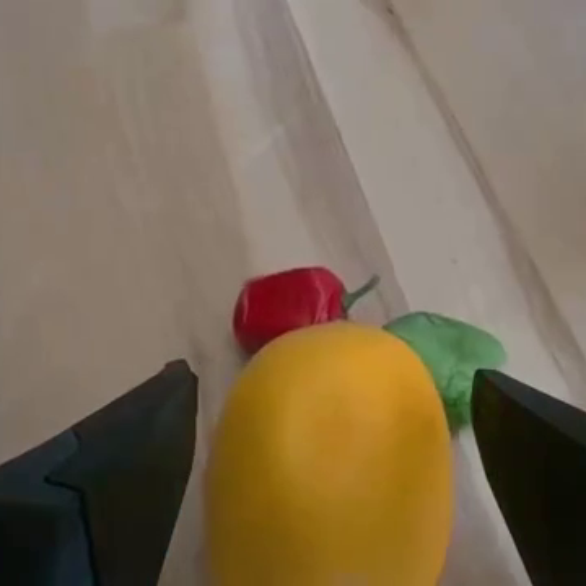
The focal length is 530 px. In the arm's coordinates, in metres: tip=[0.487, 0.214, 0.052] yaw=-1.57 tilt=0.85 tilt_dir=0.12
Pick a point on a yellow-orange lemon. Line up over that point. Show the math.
Yellow-orange lemon: at (329, 448)
Where the gripper would land: (344, 385)
Offset right in the picture ≈ -0.003 m
Offset up in the picture ≈ -0.013 m
Picture right, in the arm's axes = (cos(yaw), sin(yaw)) = (cos(-1.57), sin(-1.57)) = (0.001, -1.000)
Picture up, in the arm's axes = (-sin(yaw), cos(yaw)) = (1.000, 0.001)
Move = offset right * picture right + offset up * picture up = -0.003 * (0.001, -1.000) + (-0.013) * (1.000, 0.001) = (-0.013, 0.003) m
Goal = tip + move = (0.487, 0.214) + (-0.013, 0.003) = (0.474, 0.217) m
Distance to move = sqrt((-0.013)^2 + 0.003^2) = 0.013 m
Already lined up (within 0.02 m)? 0.013 < 0.02, so yes
